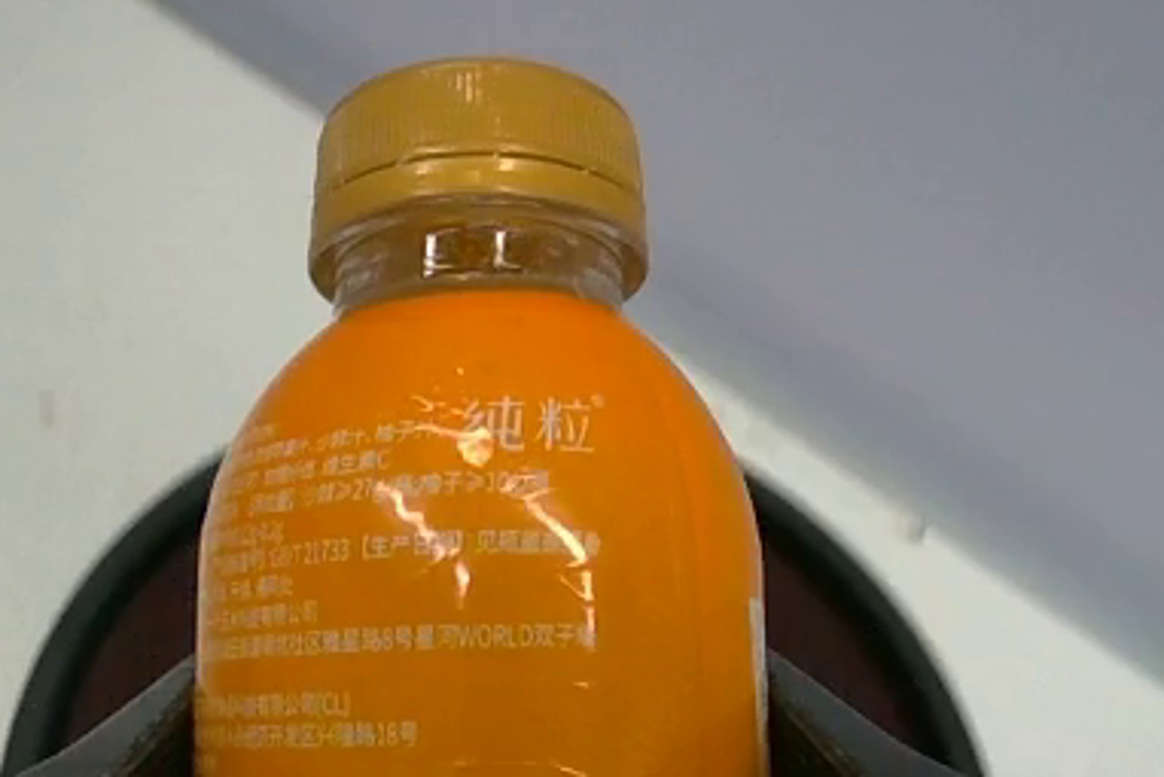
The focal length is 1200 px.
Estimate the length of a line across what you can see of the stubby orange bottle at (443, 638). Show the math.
Physical size ≈ 5.6 cm
Opposite edges: (199, 638), (763, 638)
Size in pixels = 763 - 199 = 564 px
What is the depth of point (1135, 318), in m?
0.496
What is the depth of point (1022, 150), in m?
0.480
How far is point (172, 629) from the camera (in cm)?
26.0
